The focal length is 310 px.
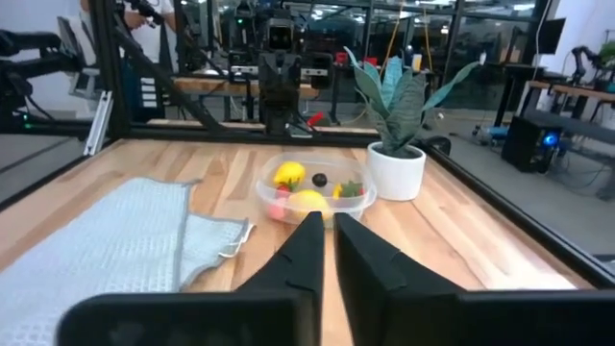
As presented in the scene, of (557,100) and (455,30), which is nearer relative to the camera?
(557,100)

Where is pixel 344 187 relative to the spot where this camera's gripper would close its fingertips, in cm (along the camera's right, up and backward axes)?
(4.7, -0.5, -36.6)

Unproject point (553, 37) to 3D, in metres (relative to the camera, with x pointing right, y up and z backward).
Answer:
(2.656, 1.436, -3.316)

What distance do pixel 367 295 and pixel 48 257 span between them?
37.6cm

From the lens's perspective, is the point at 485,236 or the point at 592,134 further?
the point at 592,134

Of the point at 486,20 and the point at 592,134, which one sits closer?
the point at 592,134

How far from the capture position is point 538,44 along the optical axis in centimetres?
347.4

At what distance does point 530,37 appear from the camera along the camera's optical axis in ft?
11.67

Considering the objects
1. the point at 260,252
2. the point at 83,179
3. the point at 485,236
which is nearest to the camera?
the point at 260,252

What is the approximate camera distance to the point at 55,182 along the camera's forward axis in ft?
1.61

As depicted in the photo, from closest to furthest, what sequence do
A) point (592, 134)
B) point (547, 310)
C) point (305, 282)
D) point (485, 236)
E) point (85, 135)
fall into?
point (547, 310) → point (305, 282) → point (485, 236) → point (85, 135) → point (592, 134)

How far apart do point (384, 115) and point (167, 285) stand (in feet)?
1.24

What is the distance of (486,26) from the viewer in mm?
4084

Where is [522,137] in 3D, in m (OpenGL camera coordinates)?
(2.148, 0.339, -3.081)

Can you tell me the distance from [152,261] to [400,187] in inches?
14.43

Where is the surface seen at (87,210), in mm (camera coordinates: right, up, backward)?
(-288, -50, -410)

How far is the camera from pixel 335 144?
754mm

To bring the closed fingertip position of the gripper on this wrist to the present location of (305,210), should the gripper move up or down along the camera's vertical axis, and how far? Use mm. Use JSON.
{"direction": "down", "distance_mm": 29}

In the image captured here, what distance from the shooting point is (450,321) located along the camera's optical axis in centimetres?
4.3

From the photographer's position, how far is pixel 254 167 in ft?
1.98

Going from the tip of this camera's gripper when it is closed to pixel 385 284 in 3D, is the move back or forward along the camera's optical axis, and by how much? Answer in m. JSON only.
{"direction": "back", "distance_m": 0.045}

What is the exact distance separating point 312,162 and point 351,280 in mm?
459

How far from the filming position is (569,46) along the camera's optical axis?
11.146ft

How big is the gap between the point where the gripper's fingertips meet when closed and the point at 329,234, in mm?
307

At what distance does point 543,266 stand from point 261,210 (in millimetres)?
365

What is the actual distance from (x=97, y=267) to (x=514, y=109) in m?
4.53

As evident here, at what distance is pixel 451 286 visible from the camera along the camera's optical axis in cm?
6.1
